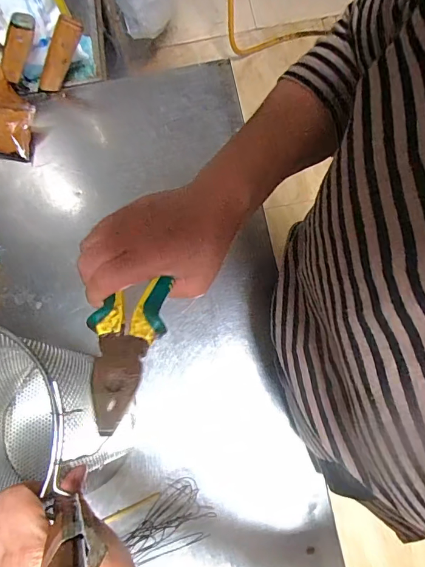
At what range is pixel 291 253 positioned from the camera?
0.37 m

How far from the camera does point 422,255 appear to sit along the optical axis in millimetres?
197

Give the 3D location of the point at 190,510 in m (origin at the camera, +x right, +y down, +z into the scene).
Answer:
(-0.024, 0.245, 0.418)

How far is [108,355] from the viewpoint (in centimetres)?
25.8

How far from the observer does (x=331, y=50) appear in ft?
1.07

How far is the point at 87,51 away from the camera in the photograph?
62.4 centimetres

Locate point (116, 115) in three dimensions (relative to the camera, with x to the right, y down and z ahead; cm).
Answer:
(-14.2, -24.9, 58.8)

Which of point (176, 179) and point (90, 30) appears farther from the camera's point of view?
point (90, 30)

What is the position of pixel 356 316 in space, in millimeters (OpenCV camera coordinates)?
(84, 20, 228)

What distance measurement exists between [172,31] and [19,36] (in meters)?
1.21

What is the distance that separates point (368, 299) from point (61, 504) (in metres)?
0.23

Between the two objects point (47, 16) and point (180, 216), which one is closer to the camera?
point (180, 216)

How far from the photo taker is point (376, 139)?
0.24m

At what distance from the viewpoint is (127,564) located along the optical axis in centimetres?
23.3

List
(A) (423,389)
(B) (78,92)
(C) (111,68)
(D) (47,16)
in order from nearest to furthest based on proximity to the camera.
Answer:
(A) (423,389) → (D) (47,16) → (B) (78,92) → (C) (111,68)

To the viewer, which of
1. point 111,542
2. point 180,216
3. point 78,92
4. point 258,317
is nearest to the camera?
point 111,542

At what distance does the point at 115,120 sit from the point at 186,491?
503 mm

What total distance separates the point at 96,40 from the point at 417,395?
1435 mm

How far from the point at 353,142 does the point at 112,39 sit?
4.361 feet

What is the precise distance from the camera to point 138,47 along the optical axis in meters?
1.40

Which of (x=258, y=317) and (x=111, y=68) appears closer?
(x=258, y=317)

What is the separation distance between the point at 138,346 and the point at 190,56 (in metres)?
1.72

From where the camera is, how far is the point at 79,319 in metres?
0.49
